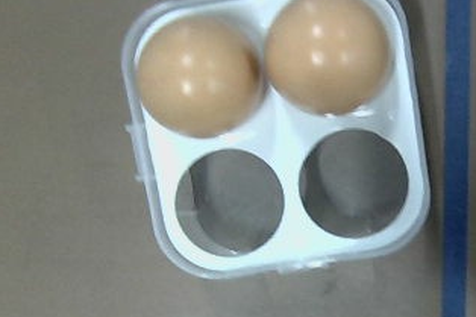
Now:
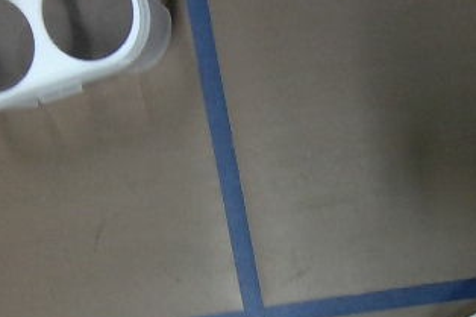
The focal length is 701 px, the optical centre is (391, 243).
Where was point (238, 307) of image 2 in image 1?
out of view
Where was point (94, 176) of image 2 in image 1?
out of view
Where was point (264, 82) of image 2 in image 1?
out of view
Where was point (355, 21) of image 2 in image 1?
out of view
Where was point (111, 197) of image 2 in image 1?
out of view
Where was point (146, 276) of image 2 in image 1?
out of view
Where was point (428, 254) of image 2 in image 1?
out of view
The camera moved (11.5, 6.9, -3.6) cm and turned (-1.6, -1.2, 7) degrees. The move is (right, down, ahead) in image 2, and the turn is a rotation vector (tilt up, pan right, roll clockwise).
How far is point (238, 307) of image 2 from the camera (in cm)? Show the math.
Same point in image 1: out of view, so can't triangulate
Depth ~ 34.2 cm
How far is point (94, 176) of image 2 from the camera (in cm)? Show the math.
Same point in image 1: out of view, so can't triangulate
Depth ~ 33.4 cm
